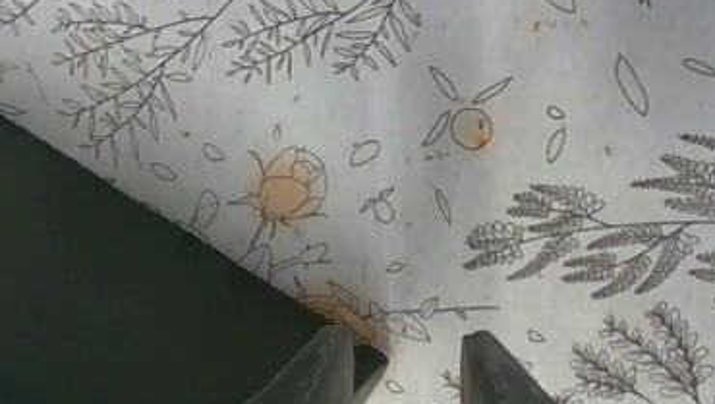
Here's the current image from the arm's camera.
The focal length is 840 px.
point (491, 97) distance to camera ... 18.0 cm
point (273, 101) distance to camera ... 19.9 cm
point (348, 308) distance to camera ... 20.2 cm
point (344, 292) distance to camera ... 20.1 cm
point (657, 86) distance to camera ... 16.7 cm
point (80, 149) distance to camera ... 22.2 cm
